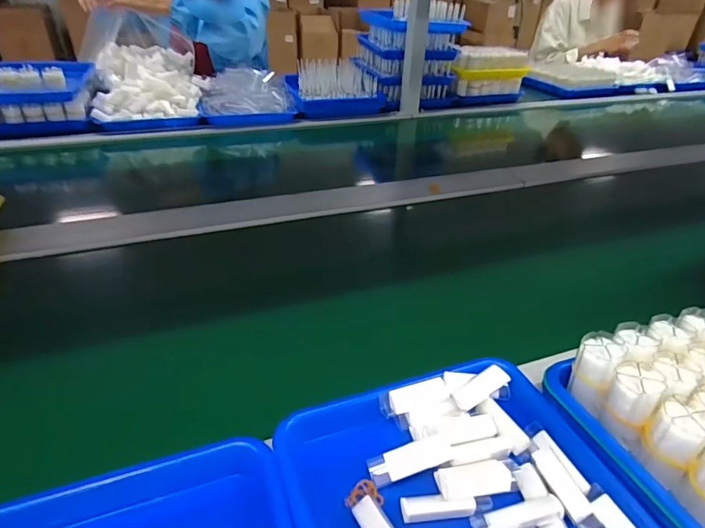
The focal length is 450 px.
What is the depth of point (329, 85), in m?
1.267
